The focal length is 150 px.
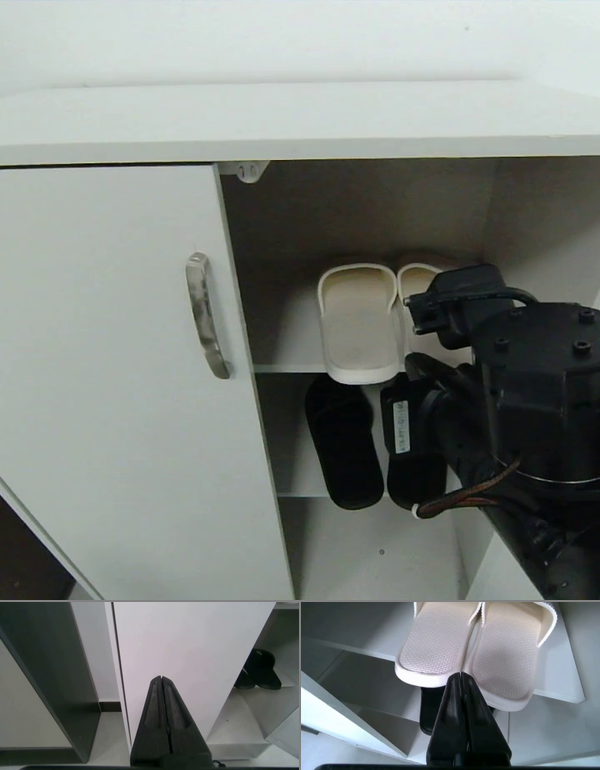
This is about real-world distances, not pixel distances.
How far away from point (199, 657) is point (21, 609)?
1.162 ft

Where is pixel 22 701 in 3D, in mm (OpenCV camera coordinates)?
(-304, 31, 359)

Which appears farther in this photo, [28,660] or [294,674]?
[294,674]

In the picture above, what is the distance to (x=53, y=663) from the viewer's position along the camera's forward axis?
391mm

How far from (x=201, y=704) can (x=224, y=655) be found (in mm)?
141

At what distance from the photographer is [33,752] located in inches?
20.65

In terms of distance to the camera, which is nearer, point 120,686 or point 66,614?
point 120,686

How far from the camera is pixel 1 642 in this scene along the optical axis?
0.262 meters

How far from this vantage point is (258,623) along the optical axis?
0.820 feet

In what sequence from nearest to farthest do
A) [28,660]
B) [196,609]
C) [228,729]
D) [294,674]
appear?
[196,609] < [28,660] < [294,674] < [228,729]

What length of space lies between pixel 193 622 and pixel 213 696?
0.191m

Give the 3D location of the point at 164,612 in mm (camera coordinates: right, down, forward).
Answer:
(23, -119, 235)

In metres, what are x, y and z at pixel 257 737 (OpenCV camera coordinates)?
(0.394, 0.178, 0.545)

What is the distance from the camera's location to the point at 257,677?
441 millimetres

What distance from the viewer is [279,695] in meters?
0.490

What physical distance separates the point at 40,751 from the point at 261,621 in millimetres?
710

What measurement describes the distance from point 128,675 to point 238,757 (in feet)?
1.946

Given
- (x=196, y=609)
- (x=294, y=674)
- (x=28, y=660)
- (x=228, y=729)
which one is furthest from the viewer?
(x=228, y=729)

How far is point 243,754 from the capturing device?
0.600m

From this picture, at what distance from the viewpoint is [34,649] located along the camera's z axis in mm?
326

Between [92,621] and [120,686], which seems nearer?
[120,686]

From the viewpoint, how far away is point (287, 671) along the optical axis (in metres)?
0.467

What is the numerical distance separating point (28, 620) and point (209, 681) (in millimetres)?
399
